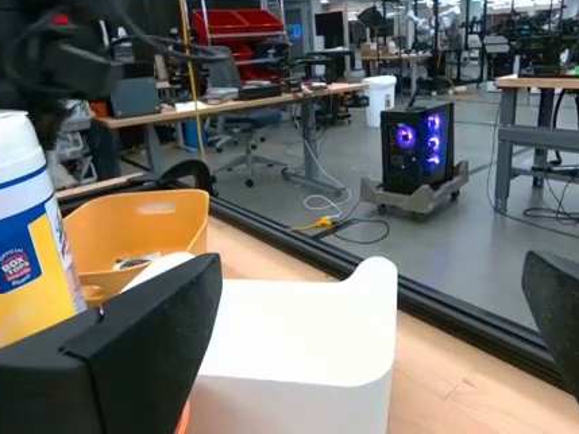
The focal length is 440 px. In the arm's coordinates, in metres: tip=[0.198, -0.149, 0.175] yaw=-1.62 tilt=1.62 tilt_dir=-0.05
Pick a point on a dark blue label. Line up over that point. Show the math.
Dark blue label: pixel (12, 260)
Where the gripper would land: below the picture
Error right in the picture: about -0.134 m
Error up in the picture: about 0.051 m
Picture right, in the arm's axes = (cos(yaw), sin(yaw)) = (cos(-1.62), sin(-1.62)) = (-0.049, -0.999)
Picture up, in the arm's axes = (-sin(yaw), cos(yaw)) = (0.999, -0.049)
Move = error right * picture right + error up * picture up = -0.134 * (-0.049, -0.999) + 0.051 * (0.999, -0.049) = (0.058, 0.131) m
Target = tip + move = (0.198, -0.149) + (0.058, 0.131) = (0.256, -0.018) m
Length of the move = sqrt(0.058^2 + 0.131^2) = 0.143 m
Lined up before moving (within 0.02 m)? 0.143 >= 0.02, so no
